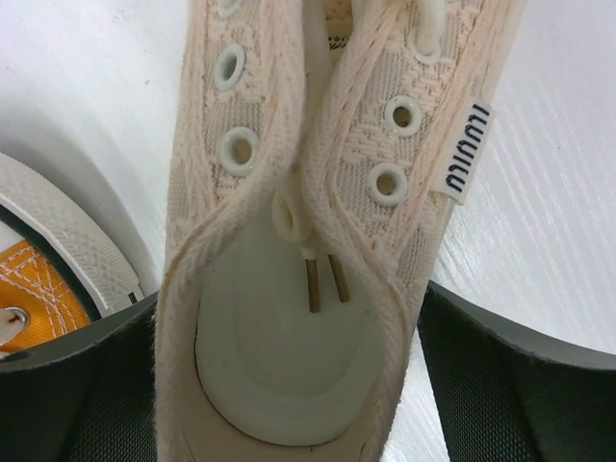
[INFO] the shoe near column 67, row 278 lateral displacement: 3.2 inches to the left.
